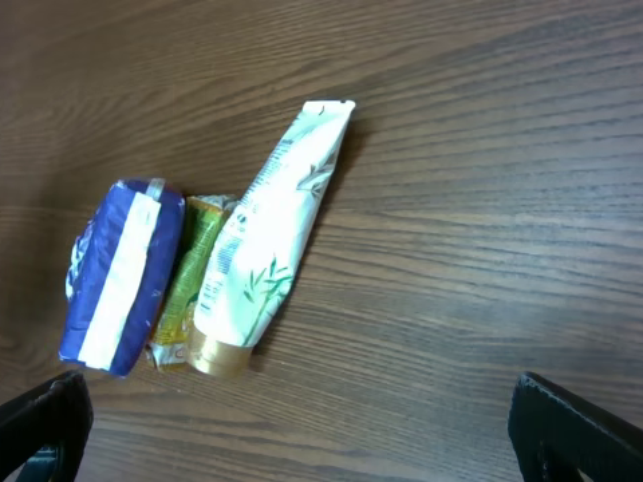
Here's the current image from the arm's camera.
The range from the camera to the point at (78,323) is 10.9 in.
In the real scene, the point at (78,323) and the point at (508,355) are separated by 10.6 in, point to point.
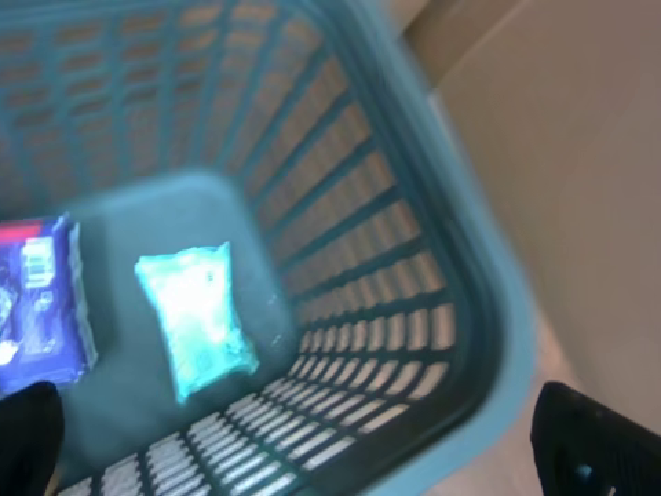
The range from the camera to the point at (172,172) is 16.9 in.
In the real scene, the point at (172,172) and the point at (449,98) are separated by 17.7 in, point to point.
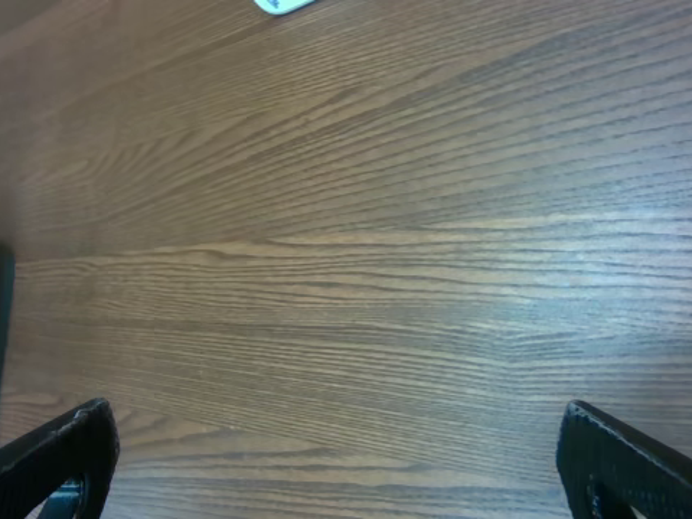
The range from the camera to the point at (19,219) is 24.7 in.
In the real scene, the point at (98,90) and the point at (470,163) are separated by 19.1 in, point to point.
